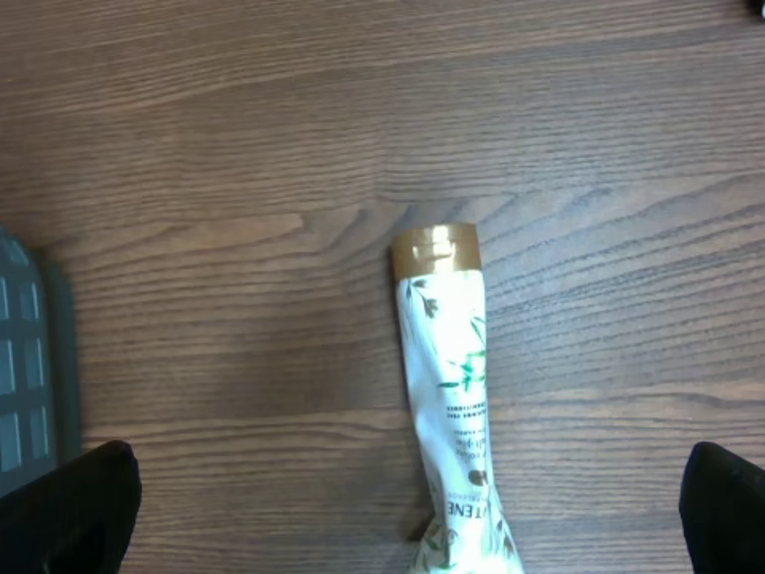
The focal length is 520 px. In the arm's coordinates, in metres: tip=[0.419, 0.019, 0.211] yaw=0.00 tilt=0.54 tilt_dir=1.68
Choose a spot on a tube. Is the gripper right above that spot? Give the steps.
Tube: at (447, 401)
Going straight down, the gripper lands at: (420, 382)
Gap right in the image ≈ 0.013 m
Gap up in the image ≈ -0.008 m
Image right, in the arm's axes = (cos(yaw), sin(yaw)) = (cos(0.00), sin(0.00)) = (1.000, 0.000)
Image up, in the arm's axes = (-sin(yaw), cos(yaw)) = (0.000, 1.000)
Move = gap right · image right + gap up · image up = 0.013 · (1.000, 0.000) + (-0.008) · (0.000, 1.000) = (0.013, -0.008) m
New position = tip + move = (0.419, 0.019) + (0.013, -0.008) = (0.432, 0.011) m
Length of the move = √(0.013² + (-0.008)²) = 0.015 m
Lined up (within 0.02 m)? 0.015 < 0.02, so yes
